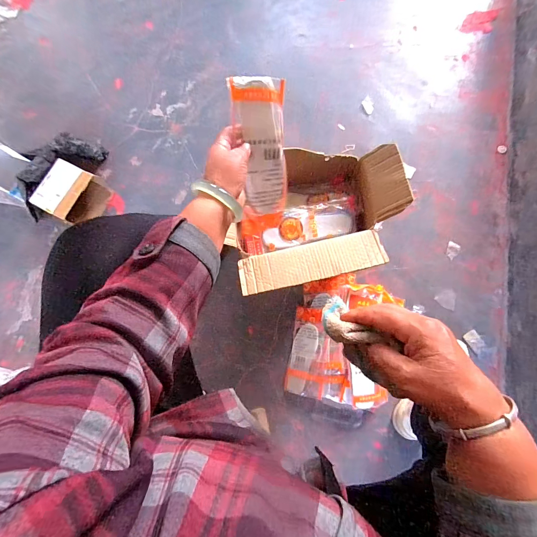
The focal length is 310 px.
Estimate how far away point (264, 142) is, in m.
0.445
